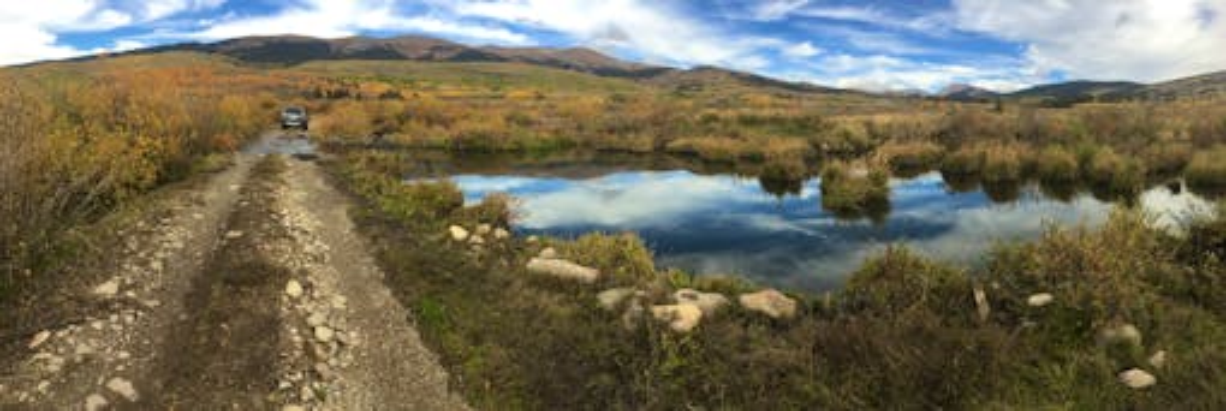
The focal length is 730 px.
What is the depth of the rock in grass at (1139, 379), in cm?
743.8
